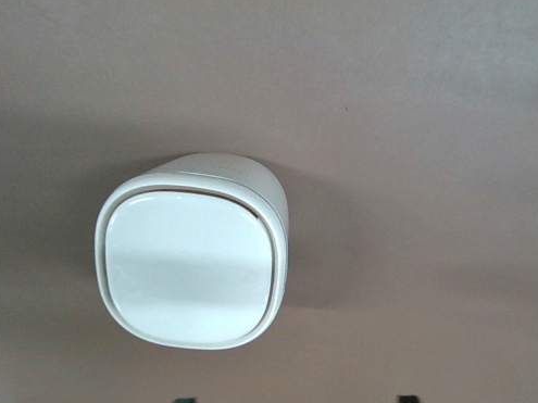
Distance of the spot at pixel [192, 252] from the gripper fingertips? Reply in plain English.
The spot at pixel [192, 252] lies roughly 162 mm from the fingertips.
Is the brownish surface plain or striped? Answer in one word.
Plain
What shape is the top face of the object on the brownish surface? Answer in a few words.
A rounded square
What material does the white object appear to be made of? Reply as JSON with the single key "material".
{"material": "plastic"}
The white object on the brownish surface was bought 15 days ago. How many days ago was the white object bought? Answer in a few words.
15 days ago
